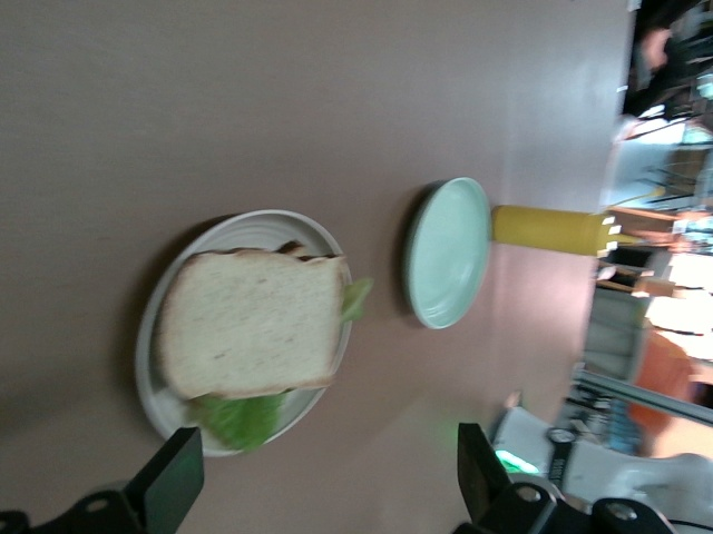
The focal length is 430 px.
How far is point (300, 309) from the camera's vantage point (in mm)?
367

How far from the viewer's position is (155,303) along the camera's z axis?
28.4cm

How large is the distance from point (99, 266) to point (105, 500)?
203 mm

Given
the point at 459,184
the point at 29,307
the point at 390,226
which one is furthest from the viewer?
the point at 459,184

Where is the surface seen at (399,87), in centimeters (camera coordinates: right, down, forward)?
(4.2, -19.9, 46.3)

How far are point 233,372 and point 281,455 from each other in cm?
14.0

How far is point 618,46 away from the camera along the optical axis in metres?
1.135

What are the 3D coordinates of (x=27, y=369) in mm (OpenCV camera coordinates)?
(-194, 57, 249)

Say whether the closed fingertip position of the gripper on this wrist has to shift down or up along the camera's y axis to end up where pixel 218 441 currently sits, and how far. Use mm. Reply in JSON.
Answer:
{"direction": "down", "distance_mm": 72}

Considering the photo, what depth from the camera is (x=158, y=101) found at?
0.278 metres

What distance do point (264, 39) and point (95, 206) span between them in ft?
0.582

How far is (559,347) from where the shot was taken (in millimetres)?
1254

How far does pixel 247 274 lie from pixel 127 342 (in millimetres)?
93

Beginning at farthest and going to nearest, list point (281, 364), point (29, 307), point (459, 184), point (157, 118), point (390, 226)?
1. point (459, 184)
2. point (390, 226)
3. point (281, 364)
4. point (157, 118)
5. point (29, 307)

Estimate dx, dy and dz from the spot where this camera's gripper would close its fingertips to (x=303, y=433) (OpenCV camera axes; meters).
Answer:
(-0.048, 0.106, 0.283)

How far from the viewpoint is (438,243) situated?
0.575 meters

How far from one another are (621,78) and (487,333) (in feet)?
3.111

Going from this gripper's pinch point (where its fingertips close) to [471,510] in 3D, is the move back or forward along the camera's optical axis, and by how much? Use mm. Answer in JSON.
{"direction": "back", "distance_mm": 34}

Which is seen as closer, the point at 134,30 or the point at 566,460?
the point at 134,30

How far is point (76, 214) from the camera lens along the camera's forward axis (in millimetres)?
254

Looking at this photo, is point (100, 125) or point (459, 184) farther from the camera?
point (459, 184)

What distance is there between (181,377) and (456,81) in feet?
1.545

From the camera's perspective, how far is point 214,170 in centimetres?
31.8

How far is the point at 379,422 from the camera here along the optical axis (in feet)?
1.819

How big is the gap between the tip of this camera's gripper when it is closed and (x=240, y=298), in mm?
187

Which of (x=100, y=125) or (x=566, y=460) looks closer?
(x=100, y=125)

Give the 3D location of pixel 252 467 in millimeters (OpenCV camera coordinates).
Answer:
(-101, 183, 401)
